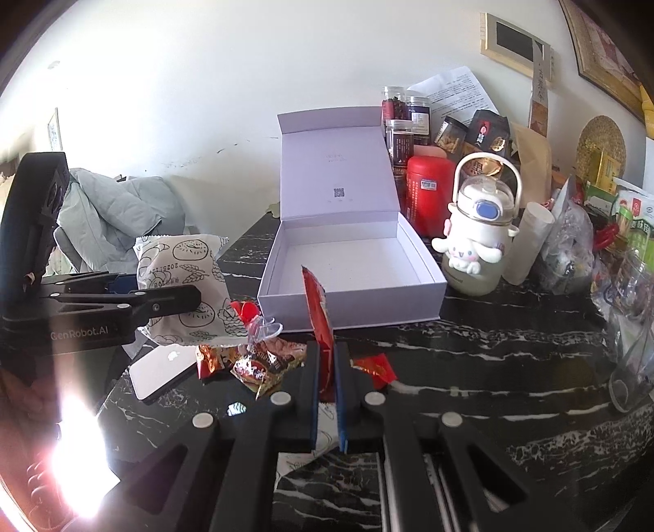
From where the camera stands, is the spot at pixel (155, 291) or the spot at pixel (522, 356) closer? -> The spot at pixel (155, 291)
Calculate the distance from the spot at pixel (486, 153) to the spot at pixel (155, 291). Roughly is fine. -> About 36cm
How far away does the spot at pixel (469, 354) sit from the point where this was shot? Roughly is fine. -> About 25cm
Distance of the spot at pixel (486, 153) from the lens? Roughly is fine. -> About 23cm
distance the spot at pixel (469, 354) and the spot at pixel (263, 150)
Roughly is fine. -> About 74cm
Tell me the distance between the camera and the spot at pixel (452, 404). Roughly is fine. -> About 21cm
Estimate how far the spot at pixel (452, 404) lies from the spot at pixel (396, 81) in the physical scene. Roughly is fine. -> About 68cm
